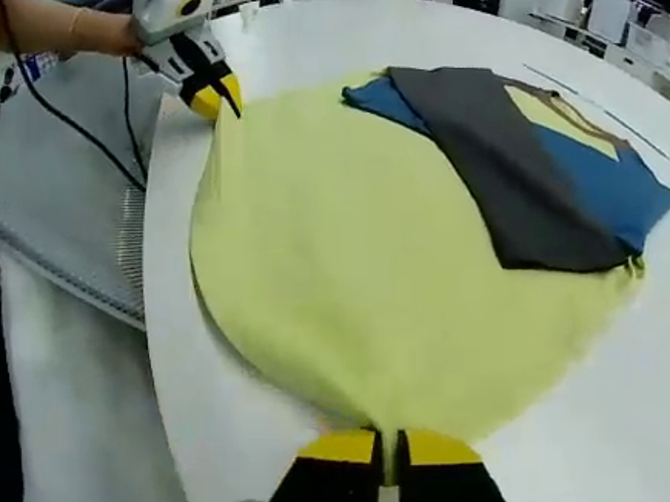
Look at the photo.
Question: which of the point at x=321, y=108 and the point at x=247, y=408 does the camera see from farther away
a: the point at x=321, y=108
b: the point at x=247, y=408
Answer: a

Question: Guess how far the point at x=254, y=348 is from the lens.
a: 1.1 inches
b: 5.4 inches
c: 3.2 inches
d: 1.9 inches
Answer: b

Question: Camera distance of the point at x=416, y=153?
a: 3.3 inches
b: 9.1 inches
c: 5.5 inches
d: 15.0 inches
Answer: b

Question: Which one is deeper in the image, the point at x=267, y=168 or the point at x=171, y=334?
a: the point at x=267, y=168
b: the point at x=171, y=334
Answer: a

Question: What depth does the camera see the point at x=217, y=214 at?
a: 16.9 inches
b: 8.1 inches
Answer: b

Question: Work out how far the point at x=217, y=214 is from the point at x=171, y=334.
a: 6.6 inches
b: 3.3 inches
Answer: b

